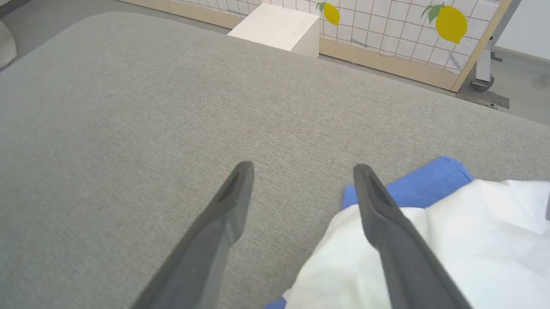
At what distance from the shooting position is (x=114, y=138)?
29.2 cm

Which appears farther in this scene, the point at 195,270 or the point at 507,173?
the point at 507,173

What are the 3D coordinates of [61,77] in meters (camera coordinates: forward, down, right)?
(0.379, -0.112, -0.308)

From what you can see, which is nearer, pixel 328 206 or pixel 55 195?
pixel 328 206

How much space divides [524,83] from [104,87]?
113.0 cm

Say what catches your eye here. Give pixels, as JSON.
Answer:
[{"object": "garment", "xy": [490, 255]}]

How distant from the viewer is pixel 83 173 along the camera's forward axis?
27.1 centimetres

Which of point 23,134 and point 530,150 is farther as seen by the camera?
point 23,134

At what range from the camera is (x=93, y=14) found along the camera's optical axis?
1312 millimetres

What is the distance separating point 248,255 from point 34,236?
203 mm

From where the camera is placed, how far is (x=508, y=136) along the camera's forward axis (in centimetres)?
24.7

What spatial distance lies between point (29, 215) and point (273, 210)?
0.782 ft

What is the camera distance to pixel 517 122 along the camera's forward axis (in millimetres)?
260

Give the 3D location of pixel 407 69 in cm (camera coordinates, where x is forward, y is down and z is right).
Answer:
(78.3, -27.5, 43.2)

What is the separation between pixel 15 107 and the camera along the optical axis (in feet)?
1.168

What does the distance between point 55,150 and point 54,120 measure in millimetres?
55

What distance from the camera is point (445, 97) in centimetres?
29.3

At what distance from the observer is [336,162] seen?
242 millimetres
